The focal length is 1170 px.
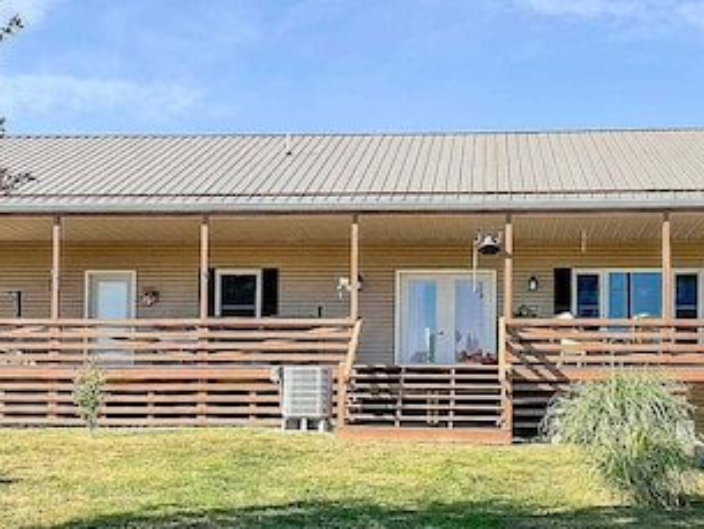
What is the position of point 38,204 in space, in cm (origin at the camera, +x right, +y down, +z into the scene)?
(-450, -85, 1683)

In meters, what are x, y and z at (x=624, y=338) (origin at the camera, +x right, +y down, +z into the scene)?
(3.63, 0.99, 15.45)

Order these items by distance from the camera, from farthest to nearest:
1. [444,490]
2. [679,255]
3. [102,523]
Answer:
[679,255]
[444,490]
[102,523]

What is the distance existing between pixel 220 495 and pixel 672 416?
13.3ft

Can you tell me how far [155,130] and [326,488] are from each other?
13745 mm

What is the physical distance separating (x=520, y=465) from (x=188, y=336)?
20.7 ft

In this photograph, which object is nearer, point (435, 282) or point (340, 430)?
point (340, 430)

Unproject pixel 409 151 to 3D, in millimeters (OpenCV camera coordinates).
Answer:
(1012, -1970, 20535)

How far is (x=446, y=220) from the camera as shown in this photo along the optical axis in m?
17.0

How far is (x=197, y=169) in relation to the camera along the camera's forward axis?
62.9ft

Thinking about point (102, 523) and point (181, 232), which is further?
point (181, 232)

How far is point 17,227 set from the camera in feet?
59.3

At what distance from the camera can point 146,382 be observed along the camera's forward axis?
16.2m

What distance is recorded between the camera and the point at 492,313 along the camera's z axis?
1876 centimetres

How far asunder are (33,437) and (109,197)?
4.53 m

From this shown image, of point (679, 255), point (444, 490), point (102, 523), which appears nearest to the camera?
point (102, 523)

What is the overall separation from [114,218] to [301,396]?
436 cm

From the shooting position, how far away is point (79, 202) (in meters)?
16.8

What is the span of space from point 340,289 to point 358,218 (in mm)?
2484

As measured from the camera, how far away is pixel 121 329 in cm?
1898

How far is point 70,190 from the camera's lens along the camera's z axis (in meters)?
17.4

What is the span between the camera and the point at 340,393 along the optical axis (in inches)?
576

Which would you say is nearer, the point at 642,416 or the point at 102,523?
the point at 102,523
